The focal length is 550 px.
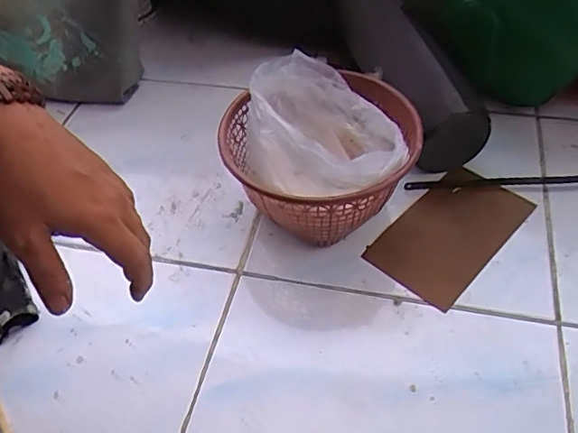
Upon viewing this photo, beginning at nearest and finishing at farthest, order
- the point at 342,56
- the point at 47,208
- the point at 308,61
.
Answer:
the point at 47,208 < the point at 308,61 < the point at 342,56

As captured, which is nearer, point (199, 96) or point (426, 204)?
point (426, 204)

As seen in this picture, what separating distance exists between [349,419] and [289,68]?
363 mm

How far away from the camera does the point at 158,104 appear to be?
30.86 inches

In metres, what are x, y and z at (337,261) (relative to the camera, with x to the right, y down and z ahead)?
(0.050, 0.046, 0.562)

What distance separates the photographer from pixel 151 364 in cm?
48.8

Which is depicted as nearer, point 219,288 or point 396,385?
point 396,385

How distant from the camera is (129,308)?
1.741ft

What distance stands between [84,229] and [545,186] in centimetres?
51.1

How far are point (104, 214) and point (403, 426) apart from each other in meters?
0.292

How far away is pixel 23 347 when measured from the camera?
0.512m

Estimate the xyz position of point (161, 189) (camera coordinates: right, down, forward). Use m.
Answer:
(-0.151, -0.032, 0.647)

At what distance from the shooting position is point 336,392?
18.50 inches

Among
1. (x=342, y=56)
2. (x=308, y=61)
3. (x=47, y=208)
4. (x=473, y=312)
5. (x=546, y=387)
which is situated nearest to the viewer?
(x=47, y=208)

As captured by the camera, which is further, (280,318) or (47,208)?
(280,318)

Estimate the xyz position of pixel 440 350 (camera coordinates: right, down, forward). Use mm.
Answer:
(135, 119, 486)

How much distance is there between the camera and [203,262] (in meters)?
0.566

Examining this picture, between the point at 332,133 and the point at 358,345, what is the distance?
223 mm

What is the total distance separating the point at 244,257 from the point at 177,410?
16.8 cm

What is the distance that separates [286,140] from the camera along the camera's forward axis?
50.5 centimetres

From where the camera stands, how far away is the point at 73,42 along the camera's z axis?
0.734m

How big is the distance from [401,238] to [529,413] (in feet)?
0.677

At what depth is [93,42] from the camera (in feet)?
2.389
